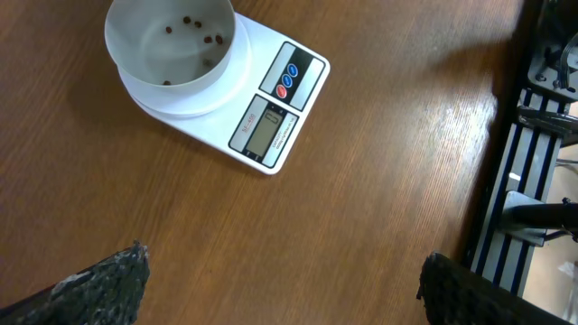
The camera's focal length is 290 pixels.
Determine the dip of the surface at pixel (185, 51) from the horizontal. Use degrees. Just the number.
1
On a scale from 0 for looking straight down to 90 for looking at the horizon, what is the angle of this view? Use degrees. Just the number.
11
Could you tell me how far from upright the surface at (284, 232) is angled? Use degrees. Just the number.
90
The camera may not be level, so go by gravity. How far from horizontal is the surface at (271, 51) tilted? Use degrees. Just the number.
5
